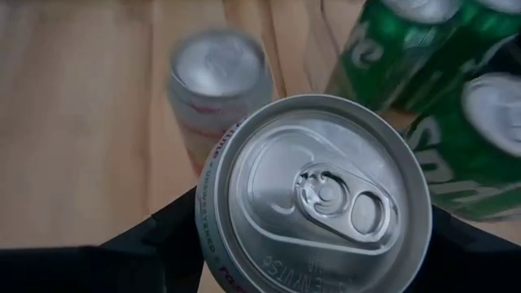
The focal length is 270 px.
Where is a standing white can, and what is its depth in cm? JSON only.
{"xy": [217, 73], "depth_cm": 14.3}
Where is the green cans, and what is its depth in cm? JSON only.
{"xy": [407, 41], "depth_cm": 18.2}
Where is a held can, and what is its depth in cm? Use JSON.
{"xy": [313, 195], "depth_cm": 6.5}
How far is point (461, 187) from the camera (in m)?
0.154
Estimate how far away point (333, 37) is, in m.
0.348
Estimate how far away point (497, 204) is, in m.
0.156
